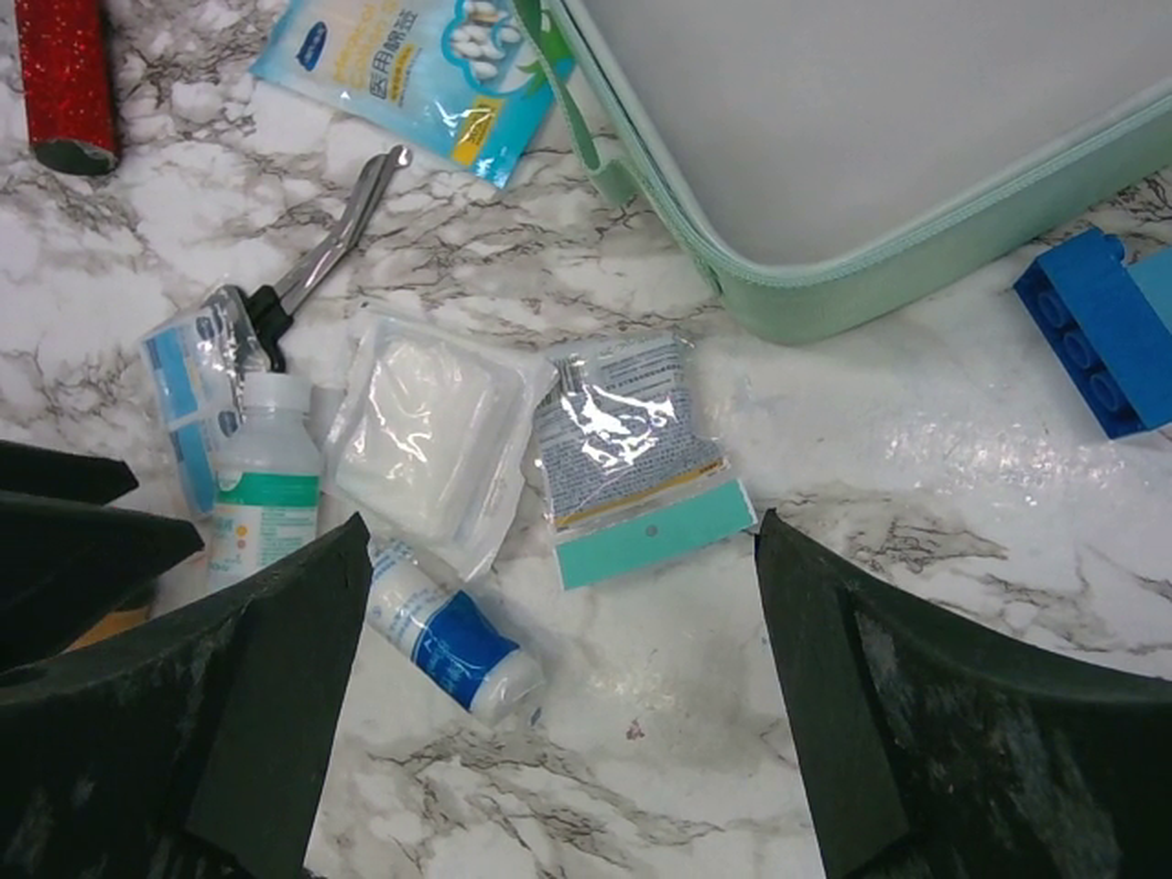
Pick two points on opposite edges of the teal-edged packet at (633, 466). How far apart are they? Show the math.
Actual size ≈ 9.1 cm
Edges: (595, 340), (662, 561)
Size in pixels = √((662 − 595)² + (561 − 340)²) = 231 px
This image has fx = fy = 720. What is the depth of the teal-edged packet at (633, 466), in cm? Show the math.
Distance = focal length × actual size ÷ size in pixels = 720 × 9.1 ÷ 231 = 28.4 cm
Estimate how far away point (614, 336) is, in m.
0.304
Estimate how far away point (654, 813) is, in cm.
28.3
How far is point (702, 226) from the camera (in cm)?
21.3
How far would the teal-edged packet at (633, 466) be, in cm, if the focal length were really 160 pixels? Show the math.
Distance = focal length × actual size ÷ size in pixels = 160 × 9.1 ÷ 231 = 6.3 cm
